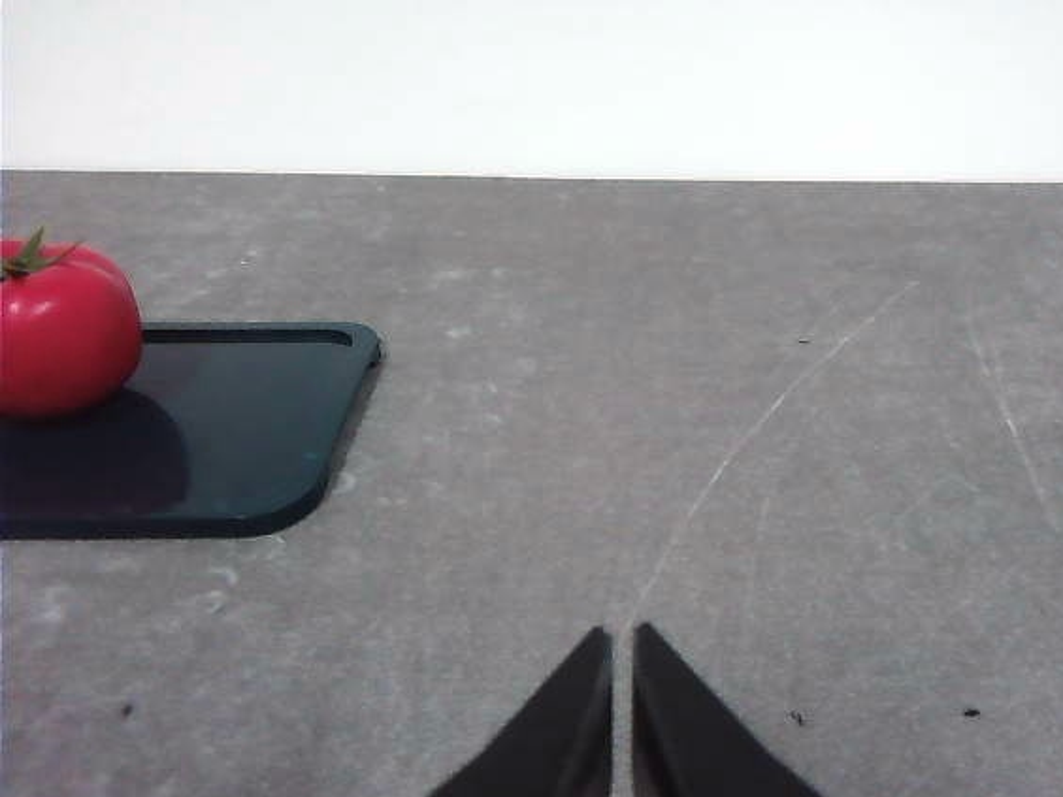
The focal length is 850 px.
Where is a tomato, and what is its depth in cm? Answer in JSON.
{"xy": [68, 309], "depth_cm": 33.5}
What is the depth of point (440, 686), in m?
0.258
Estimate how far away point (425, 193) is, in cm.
64.3
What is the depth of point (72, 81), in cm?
63.1
